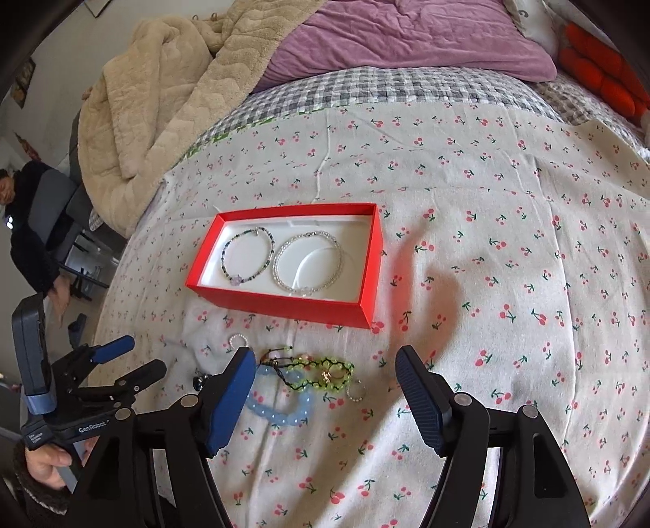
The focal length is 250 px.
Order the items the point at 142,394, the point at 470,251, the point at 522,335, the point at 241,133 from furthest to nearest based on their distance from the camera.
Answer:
the point at 241,133 → the point at 142,394 → the point at 470,251 → the point at 522,335

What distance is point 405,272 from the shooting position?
0.220m

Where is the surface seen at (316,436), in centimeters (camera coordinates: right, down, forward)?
(-0.8, 12.6, 18.2)

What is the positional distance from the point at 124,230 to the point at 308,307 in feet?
2.281

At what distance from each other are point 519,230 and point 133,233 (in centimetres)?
81.4

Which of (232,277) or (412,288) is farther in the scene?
(232,277)

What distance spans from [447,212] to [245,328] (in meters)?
0.238

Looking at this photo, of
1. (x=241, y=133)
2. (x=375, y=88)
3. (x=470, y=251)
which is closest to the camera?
(x=470, y=251)

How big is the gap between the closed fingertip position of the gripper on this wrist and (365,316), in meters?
0.062

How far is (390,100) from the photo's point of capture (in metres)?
0.302

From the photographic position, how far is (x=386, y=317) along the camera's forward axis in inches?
8.29

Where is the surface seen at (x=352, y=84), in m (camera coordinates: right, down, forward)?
(0.046, -0.359, 0.339)

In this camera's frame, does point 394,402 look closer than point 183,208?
Yes

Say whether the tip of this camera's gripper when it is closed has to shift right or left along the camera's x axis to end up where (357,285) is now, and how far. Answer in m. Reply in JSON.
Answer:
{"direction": "right", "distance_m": 0.022}

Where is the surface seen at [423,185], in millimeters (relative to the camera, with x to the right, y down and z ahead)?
(109, -113, 250)

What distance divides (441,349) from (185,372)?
262mm

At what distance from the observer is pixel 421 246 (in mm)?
220

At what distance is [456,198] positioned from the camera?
226 millimetres

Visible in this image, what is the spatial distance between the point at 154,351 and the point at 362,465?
28.6 centimetres

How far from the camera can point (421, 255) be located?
0.717ft

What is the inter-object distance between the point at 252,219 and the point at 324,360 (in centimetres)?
16.1

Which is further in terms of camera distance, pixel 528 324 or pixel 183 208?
pixel 183 208

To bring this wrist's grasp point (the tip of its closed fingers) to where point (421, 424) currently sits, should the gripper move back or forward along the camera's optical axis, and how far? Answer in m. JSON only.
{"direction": "back", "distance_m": 0.053}

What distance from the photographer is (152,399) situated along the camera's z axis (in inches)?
9.51

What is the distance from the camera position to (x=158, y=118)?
0.496 metres

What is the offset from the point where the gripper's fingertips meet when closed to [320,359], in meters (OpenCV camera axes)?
(-0.006, 0.028, 0.083)

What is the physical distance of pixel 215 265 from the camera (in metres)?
0.245
